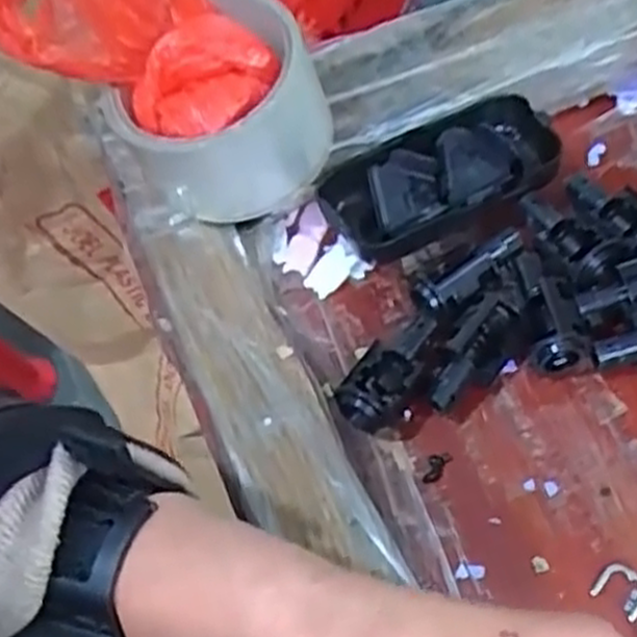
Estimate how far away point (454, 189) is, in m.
0.37
